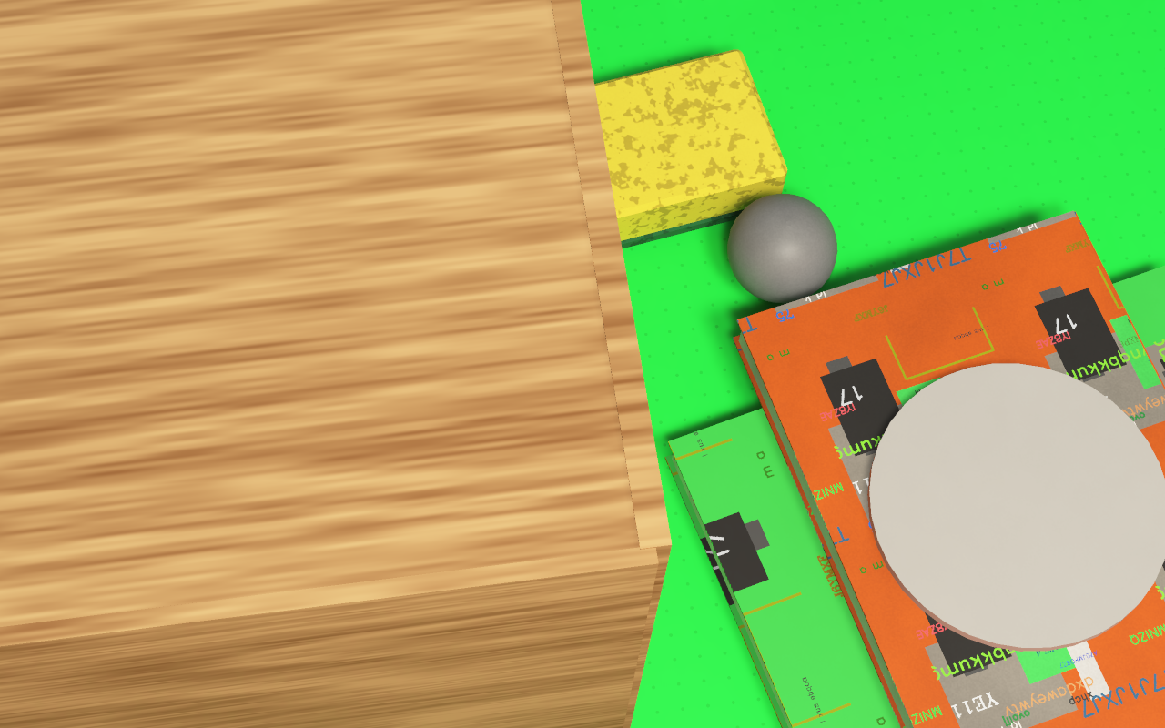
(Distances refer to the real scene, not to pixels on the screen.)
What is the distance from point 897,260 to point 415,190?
1.222ft

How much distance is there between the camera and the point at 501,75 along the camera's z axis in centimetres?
49.8

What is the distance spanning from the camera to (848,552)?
74.3 cm

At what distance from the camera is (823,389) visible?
76.7 centimetres

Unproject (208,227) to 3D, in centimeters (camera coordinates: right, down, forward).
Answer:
(-8.1, -3.0, 48.0)

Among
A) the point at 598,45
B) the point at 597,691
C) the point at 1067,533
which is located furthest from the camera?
the point at 598,45

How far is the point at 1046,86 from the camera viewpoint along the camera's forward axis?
857 millimetres

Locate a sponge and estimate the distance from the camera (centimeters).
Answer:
(686, 146), 80.7 centimeters

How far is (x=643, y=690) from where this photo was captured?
2.476 feet

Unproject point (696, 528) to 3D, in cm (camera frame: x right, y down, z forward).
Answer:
(4.0, 5.8, 77.8)

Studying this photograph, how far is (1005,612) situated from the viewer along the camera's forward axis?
0.733 metres

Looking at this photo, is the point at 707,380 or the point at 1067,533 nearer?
the point at 1067,533

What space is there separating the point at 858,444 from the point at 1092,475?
8.0 centimetres

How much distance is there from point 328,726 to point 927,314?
1.067ft

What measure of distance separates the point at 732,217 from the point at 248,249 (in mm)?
371

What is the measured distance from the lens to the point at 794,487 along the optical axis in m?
0.769

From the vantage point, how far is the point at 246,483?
0.456 metres

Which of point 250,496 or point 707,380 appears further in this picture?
point 707,380
